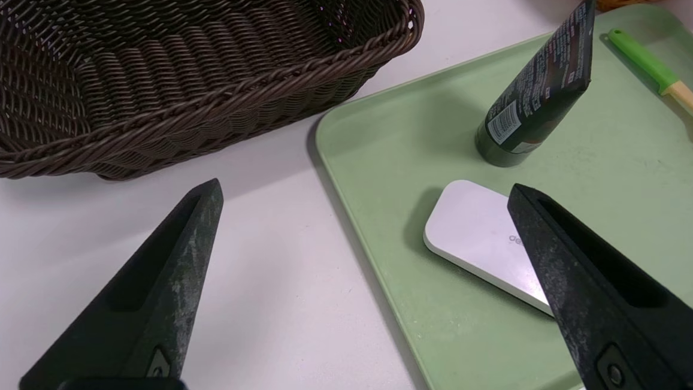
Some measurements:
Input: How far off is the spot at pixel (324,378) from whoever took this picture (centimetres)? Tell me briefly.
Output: The spot at pixel (324,378) sits about 26.2 centimeters away.
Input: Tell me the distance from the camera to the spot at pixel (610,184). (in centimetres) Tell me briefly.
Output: 32.8 centimeters.
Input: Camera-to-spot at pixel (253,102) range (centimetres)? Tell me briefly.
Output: It's 23.5 centimeters away.
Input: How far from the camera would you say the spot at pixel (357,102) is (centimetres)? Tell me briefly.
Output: Approximately 33.7 centimeters.
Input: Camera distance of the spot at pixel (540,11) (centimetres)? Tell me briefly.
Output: 40.9 centimeters from the camera.
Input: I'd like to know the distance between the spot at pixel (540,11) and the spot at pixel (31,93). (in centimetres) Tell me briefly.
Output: The distance is about 46.5 centimeters.
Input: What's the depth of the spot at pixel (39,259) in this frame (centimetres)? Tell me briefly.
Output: I'd estimate 28.6 centimeters.
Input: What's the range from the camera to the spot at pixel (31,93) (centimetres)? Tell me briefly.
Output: Around 27.0 centimeters.
